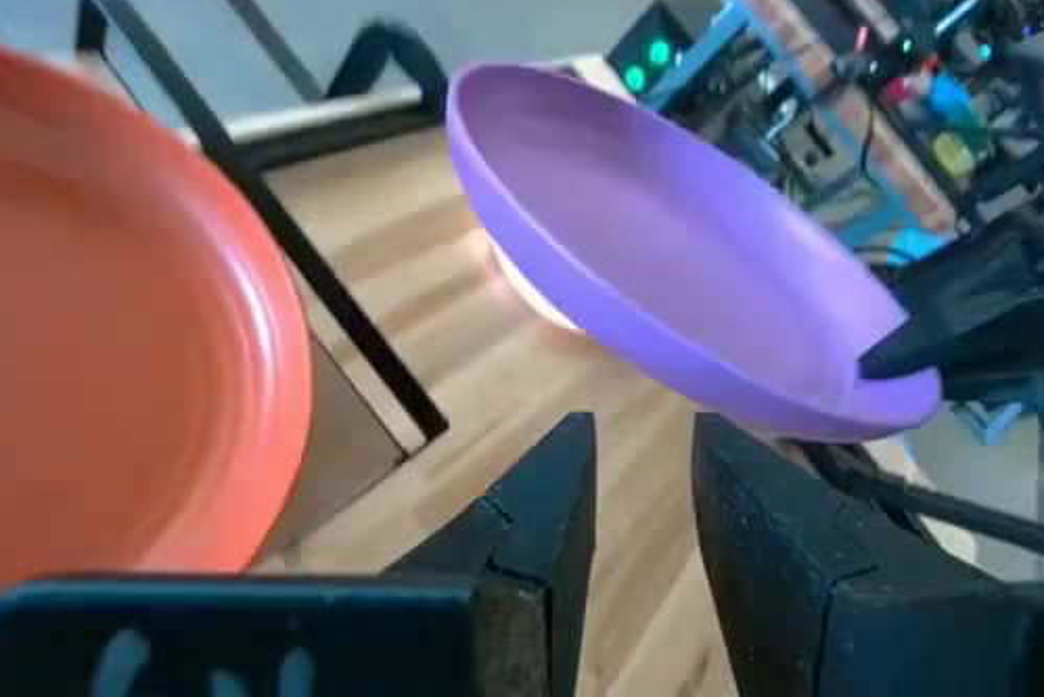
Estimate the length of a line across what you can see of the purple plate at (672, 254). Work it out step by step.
True span ≈ 18.1 cm
Edge pixels: (448, 105), (921, 421)
Span in the image = sqrt((921 - 448)^2 + (421 - 105)^2) = 569 px
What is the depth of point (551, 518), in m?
0.069
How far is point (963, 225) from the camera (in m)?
1.579
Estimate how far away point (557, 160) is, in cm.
26.4
